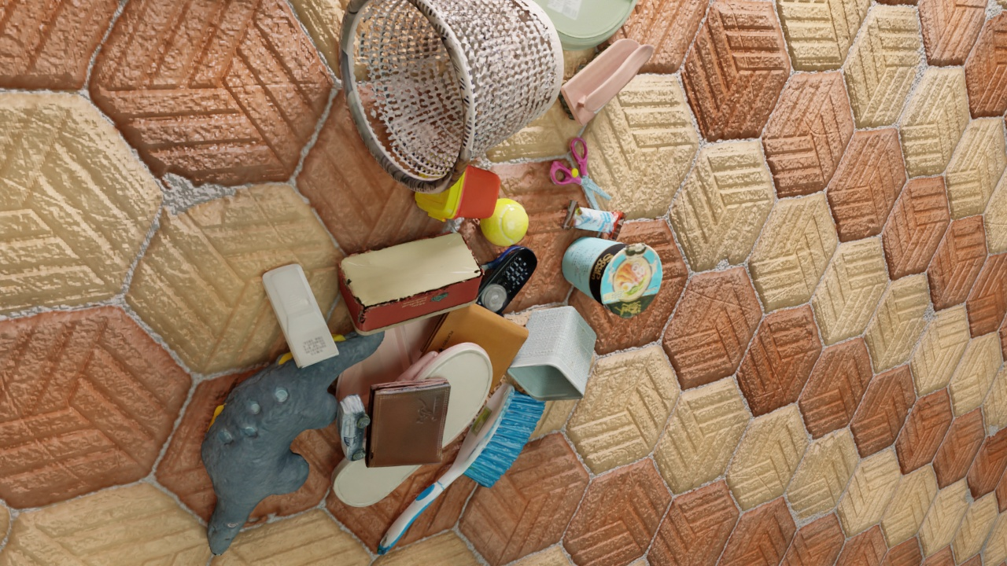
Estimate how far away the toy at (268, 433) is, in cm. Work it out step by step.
Opposite edges: (333, 342), (217, 554)
Actual span across the line of sight ≈ 29.2 cm
Apparent span = √((333 − 217)² + (554 − 342)²) = 242 px
Focal length ≈ 720 px
Depth = focal length × actual span ÷ apparent span = 720 × 29.2 ÷ 242 = 86.9 cm
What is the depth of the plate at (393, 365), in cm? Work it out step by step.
Opposite edges: (343, 397), (431, 317)
Actual span across the line of sight ≈ 16.3 cm
Apparent span = √((431 − 343)² + (397 − 317)²) = 119 px
Depth = focal length × actual span ÷ apparent span = 720 × 16.3 ÷ 119 = 98.6 cm
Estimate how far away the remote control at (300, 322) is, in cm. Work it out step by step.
Opposite edges: (278, 267), (318, 362)
Actual span across the line of sight ≈ 12.2 cm
Apparent span = √((318 − 278)² + (362 − 267)²) = 103 px
Depth = focal length × actual span ÷ apparent span = 720 × 12.2 ÷ 103 = 85.3 cm
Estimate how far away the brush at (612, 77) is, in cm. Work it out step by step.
Opposite edges: (573, 117), (648, 44)
Actual span across the line of sight ≈ 14.5 cm
Apparent span = √((648 − 573)² + (117 − 44)²) = 105 px
Depth = focal length × actual span ÷ apparent span = 720 × 14.5 ÷ 105 = 99.4 cm
